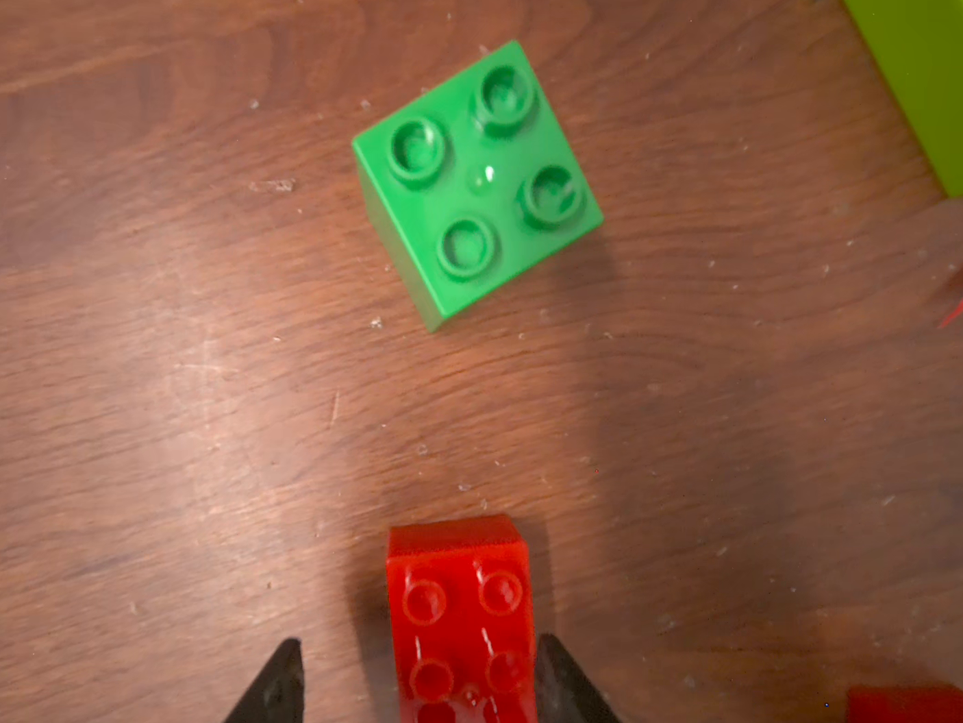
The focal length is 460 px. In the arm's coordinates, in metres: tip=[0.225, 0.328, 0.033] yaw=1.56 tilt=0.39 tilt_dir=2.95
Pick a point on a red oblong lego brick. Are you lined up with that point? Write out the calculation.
Red oblong lego brick: pixel (459, 641)
Where the gripper would land: (425, 660)
Error right in the image ≈ 0.007 m
Error up in the image ≈ 0.003 m
Image right, in the arm's axes = (cos(yaw), sin(yaw)) = (cos(1.56), sin(1.56)) = (0.011, 1.000)
Image up, in the arm's axes = (-sin(yaw), cos(yaw)) = (-1.000, 0.011)
Move = error right · image right + error up · image up = 0.007 · (0.011, 1.000) + 0.003 · (-1.000, 0.011) = (-0.003, 0.007) m
New position = tip + move = (0.225, 0.328) + (-0.003, 0.007) = (0.222, 0.335) m
Length of the move = √((-0.003)² + 0.007²) = 0.008 m
Lined up (within 0.02 m)? 0.008 < 0.02, so yes
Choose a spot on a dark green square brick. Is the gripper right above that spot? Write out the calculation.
Dark green square brick: pixel (478, 179)
Where the gripper would land: (425, 660)
Error right in the image ≈ 0.007 m
Error up in the image ≈ 0.087 m
Image right, in the arm's axes = (cos(yaw), sin(yaw)) = (cos(1.56), sin(1.56)) = (0.011, 1.000)
Image up, in the arm's axes = (-sin(yaw), cos(yaw)) = (-1.000, 0.011)
Move = error right · image right + error up · image up = 0.007 · (0.011, 1.000) + 0.087 · (-1.000, 0.011) = (-0.087, 0.008) m
New position = tip + move = (0.225, 0.328) + (-0.087, 0.008) = (0.138, 0.336) m
Length of the move = √((-0.087)² + 0.008²) = 0.087 m
Lined up (within 0.02 m)? 0.087 ≥ 0.02, so no
